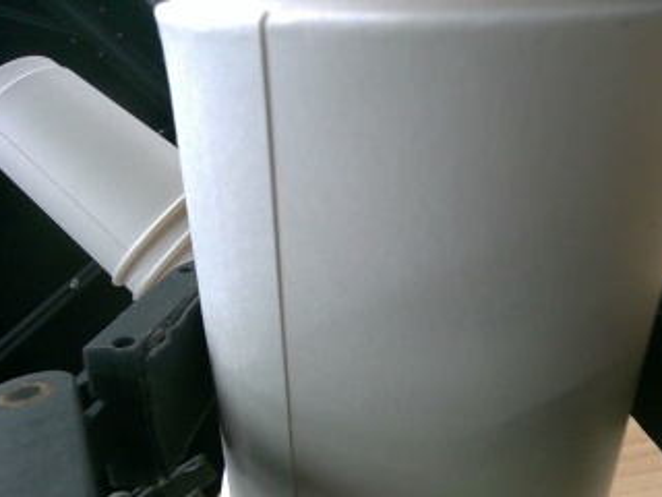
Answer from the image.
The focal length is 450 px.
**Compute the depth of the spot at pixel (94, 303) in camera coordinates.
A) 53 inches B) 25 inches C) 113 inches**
A

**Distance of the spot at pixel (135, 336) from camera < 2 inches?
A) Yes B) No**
B

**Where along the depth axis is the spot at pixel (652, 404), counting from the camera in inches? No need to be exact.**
3 inches

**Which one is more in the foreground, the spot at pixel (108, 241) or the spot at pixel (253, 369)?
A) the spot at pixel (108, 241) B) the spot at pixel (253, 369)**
B

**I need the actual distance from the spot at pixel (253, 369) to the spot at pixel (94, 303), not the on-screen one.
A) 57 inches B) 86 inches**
A

